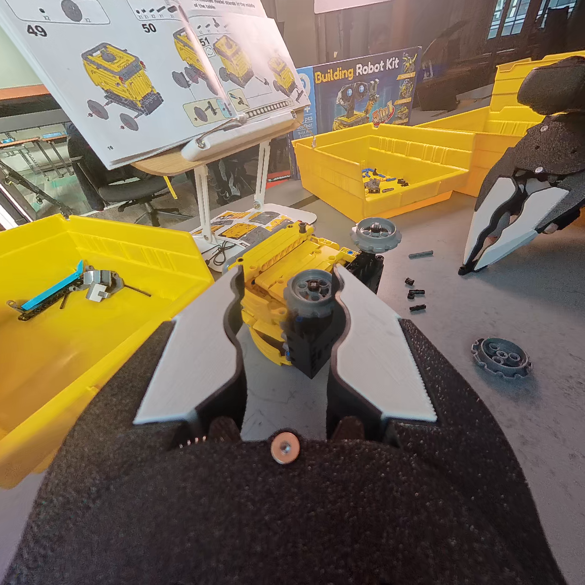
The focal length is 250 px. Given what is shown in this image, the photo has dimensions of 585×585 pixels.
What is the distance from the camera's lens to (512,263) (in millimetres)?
301

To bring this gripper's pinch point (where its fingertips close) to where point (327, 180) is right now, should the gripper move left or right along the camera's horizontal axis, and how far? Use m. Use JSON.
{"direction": "right", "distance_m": 0.067}

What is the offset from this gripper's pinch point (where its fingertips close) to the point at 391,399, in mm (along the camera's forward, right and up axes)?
(-87, 27, -43)

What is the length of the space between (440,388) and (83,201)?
433.2cm

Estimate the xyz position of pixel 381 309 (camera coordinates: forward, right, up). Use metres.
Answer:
(0.099, 0.036, -0.007)

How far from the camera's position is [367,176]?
0.593 meters

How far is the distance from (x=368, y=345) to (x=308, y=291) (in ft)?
0.261

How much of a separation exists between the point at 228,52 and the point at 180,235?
0.263m

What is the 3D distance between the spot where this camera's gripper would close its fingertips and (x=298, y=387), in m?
0.117

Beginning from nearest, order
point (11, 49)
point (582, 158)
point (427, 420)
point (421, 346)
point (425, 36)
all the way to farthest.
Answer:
point (427, 420)
point (421, 346)
point (582, 158)
point (425, 36)
point (11, 49)

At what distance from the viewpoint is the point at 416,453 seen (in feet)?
0.180

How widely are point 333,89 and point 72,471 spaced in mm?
722

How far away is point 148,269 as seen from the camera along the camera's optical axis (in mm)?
320

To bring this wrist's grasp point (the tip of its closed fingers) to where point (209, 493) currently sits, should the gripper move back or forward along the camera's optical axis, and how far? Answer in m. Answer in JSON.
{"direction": "back", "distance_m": 0.107}

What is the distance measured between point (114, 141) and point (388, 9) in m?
0.683

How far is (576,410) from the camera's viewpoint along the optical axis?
0.174 meters

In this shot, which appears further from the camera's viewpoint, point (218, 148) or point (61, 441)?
point (218, 148)

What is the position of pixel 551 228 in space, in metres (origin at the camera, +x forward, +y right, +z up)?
(0.257, 0.272, 0.067)

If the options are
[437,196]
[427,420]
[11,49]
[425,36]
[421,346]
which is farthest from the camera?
[11,49]

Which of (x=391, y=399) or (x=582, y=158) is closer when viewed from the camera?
(x=391, y=399)

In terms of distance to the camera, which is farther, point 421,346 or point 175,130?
point 175,130

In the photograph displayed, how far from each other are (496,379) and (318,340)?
5.97 inches

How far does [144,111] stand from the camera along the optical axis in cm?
24.4

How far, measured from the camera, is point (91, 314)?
1.073ft

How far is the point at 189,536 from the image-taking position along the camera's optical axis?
1.60 inches

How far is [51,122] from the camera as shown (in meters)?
1.148

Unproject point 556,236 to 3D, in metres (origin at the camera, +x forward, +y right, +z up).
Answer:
(0.327, 0.351, 0.075)
